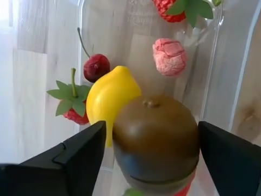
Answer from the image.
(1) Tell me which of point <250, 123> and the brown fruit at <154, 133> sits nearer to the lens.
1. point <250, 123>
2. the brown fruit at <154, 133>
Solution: 2.
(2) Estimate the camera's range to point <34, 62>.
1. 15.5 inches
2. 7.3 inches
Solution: 2.
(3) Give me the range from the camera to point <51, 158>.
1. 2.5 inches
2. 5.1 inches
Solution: 1.
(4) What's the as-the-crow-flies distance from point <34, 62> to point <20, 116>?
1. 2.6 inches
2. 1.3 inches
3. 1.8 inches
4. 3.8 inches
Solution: 1.
